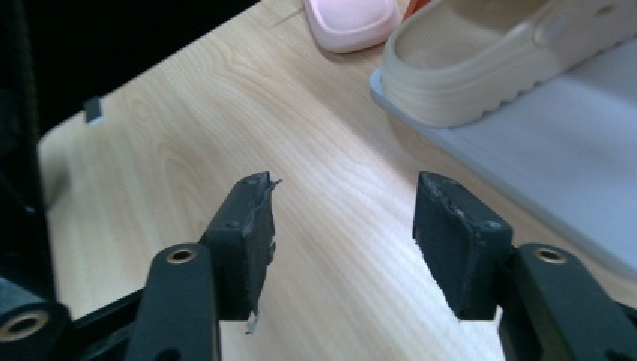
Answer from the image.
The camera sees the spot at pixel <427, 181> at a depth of 0.095 m.
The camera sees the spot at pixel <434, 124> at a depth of 0.239 m.
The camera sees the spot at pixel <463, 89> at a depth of 0.216 m.
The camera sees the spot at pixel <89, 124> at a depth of 0.384 m.
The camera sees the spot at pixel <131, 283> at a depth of 0.251 m.
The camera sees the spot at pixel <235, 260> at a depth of 0.071 m.
